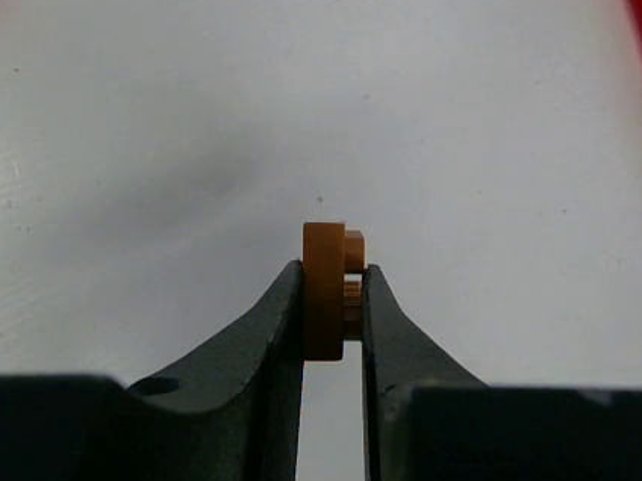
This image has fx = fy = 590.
Question: Now find how far the spot at x=53, y=93 is from the table at x=330, y=20.
Answer: Best guess: 14.4 centimetres.

Question: Distance from camera: which is greater, the table at x=330, y=20 or the spot at x=474, y=268?
Answer: The farther one is the spot at x=474, y=268.

Question: What's the range from the camera to the spot at x=129, y=247?
Answer: That's 27.9 centimetres.

Question: Measure how far the spot at x=474, y=268 and the spot at x=318, y=191 are from each other.
Answer: ~11.6 centimetres

Question: Check whether the spot at x=53, y=93 lies at a greater depth than the spot at x=318, y=191.
Answer: no

Question: How much distance separates the camera from the spot at x=268, y=152?
Answer: I'd say 30.5 centimetres.

Question: Depth of the spot at x=243, y=70 from the viewer?
Answer: Roughly 29.7 centimetres from the viewpoint.

